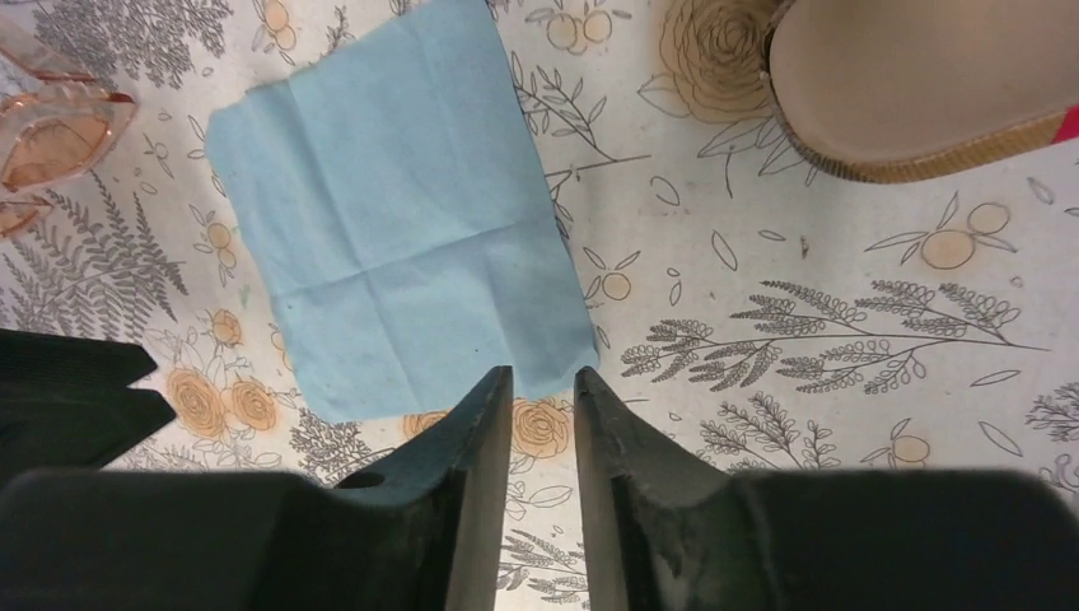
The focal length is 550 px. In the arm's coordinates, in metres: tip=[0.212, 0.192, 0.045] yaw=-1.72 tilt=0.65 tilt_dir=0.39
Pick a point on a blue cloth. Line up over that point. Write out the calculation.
Blue cloth: pixel (372, 155)
Going straight down, the gripper lands at: (587, 328)
Gap right in the image ≈ -0.079 m
Gap up in the image ≈ 0.055 m
Image right, in the arm's axes = (cos(yaw), sin(yaw)) = (cos(-1.72), sin(-1.72)) = (-0.149, -0.989)
Image up, in the arm's axes = (-sin(yaw), cos(yaw)) = (0.989, -0.149)
Move = gap right × image right + gap up × image up = -0.079 × (-0.149, -0.989) + 0.055 × (0.989, -0.149) = (0.066, 0.070) m
Target = tip + move = (0.212, 0.192) + (0.066, 0.070) = (0.278, 0.262) m
Distance to move = √(0.066² + 0.070²) = 0.096 m
Lined up already (within 0.02 m)? 0.096 ≥ 0.02, so no
